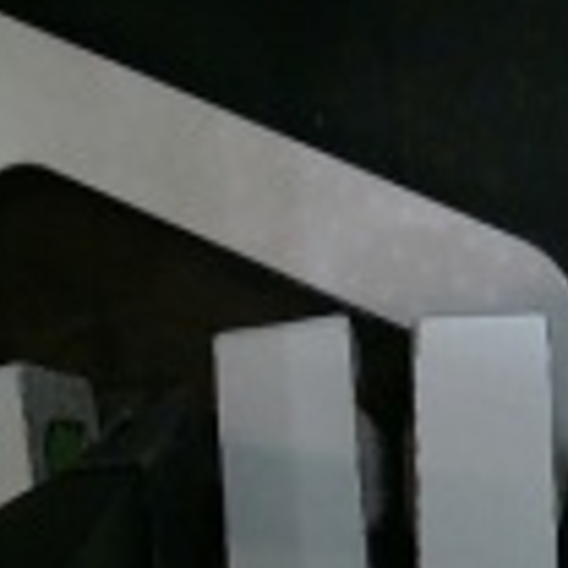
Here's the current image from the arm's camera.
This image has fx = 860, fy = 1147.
Along the optical axis, the spot at pixel column 40, row 90 lies beyond the spot at pixel column 554, row 352 by 28 millimetres.
In the depth comparison of the spot at pixel column 472, row 150 and the spot at pixel column 395, row 270, the closer one is the spot at pixel column 395, row 270.
The spot at pixel column 90, row 368 is at a depth of 184 millimetres.
The spot at pixel column 461, row 232 sits 169 millimetres from the camera.
From the viewpoint of this photo, the spot at pixel column 516, row 412 is 128 millimetres away.
A straight line from the spot at pixel column 472, row 150 to the spot at pixel column 554, row 352 would be 51 millimetres long.
